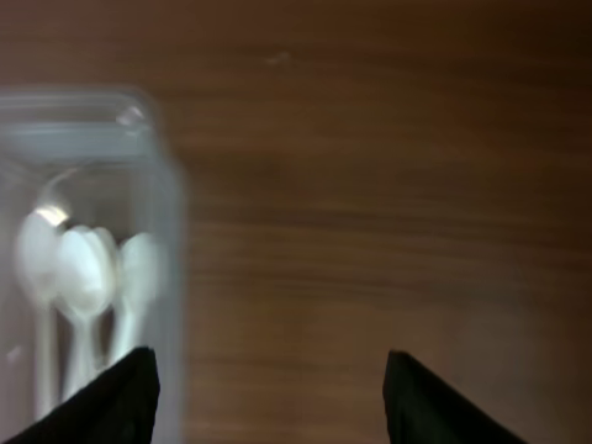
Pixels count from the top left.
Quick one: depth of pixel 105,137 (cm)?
Looking through the camera, pixel 105,137 is about 29.5cm away.
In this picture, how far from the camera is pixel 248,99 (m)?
The camera is separated from pixel 248,99 by 0.304m.
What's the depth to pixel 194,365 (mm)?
In this image, the depth of pixel 194,365 is roughly 279mm.
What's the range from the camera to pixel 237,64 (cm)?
The distance between the lens and pixel 237,64 is 30.6cm.
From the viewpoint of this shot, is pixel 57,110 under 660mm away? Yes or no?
Yes
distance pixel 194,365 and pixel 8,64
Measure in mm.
The distance from pixel 194,365 to pixel 8,64 is 275mm.
